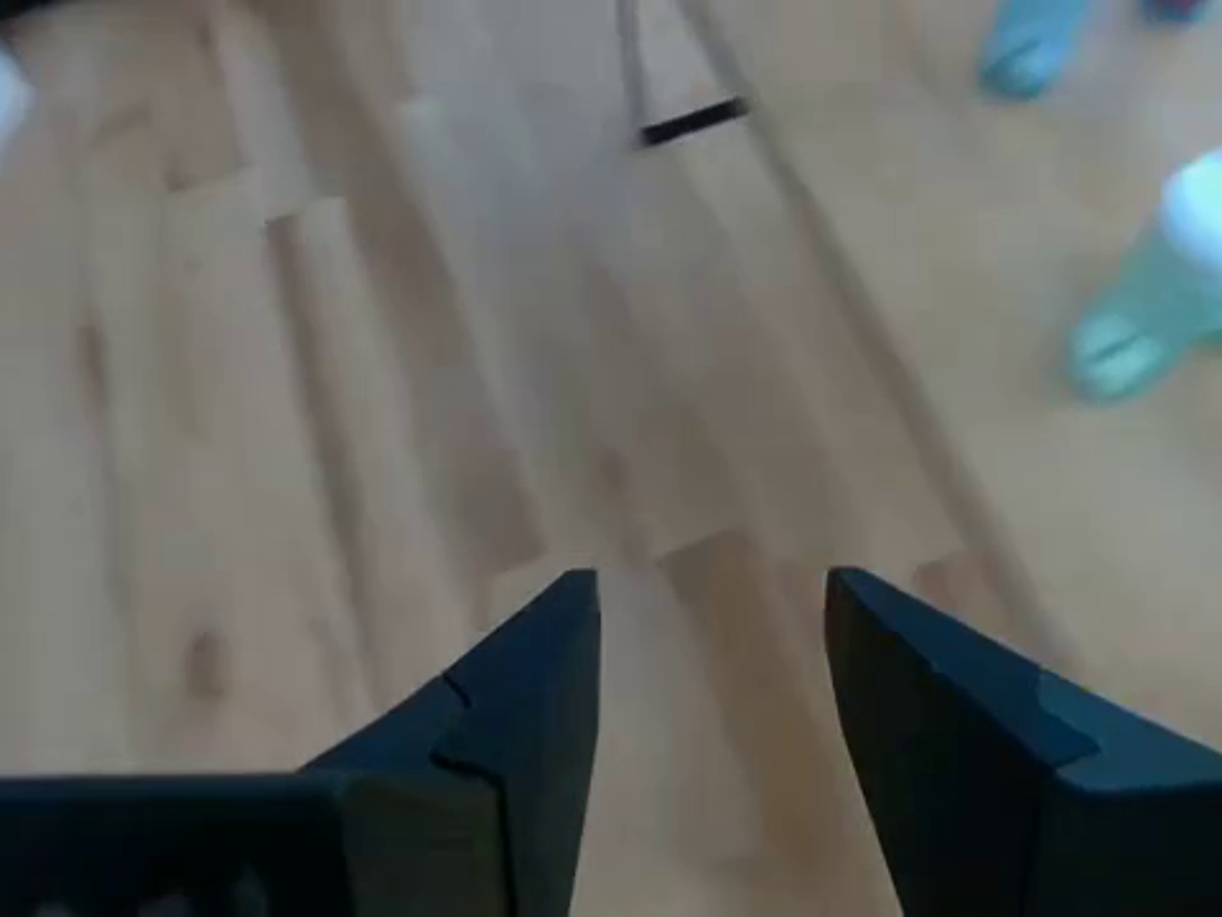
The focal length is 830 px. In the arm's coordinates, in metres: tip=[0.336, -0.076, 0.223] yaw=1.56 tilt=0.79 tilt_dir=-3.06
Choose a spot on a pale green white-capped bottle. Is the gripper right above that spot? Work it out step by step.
Pale green white-capped bottle: at (1192, 266)
Where the gripper would land: (730, 754)
Error right in the image: about 0.092 m
Error up in the image: about 0.072 m
Image right, in the arm's axes = (cos(yaw), sin(yaw)) = (cos(1.56), sin(1.56)) = (0.011, 1.000)
Image up, in the arm's axes = (-sin(yaw), cos(yaw)) = (-1.000, 0.011)
Move = error right * image right + error up * image up = 0.092 * (0.011, 1.000) + 0.072 * (-1.000, 0.011) = (-0.071, 0.093) m
Target = tip + move = (0.336, -0.076) + (-0.071, 0.093) = (0.265, 0.017) m
Distance to move = sqrt((-0.071)^2 + 0.093^2) = 0.117 m
Lined up (within 0.02 m)? 0.117 >= 0.02, so no
